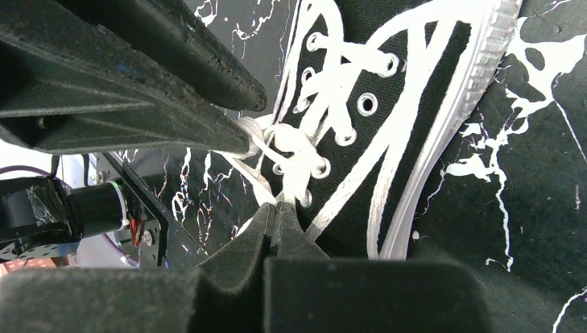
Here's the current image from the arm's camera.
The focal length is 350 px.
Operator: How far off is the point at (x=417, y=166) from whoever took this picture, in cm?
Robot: Close to 14 cm.
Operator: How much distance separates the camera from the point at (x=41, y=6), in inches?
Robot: Estimated at 3 in.
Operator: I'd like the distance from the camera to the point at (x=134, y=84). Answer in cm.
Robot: Its depth is about 10 cm.
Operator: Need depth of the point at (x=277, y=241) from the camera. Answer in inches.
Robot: 4 in.
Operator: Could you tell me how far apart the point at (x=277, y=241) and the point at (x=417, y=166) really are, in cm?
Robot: Approximately 7 cm.
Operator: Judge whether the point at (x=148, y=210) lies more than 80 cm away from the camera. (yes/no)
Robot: no
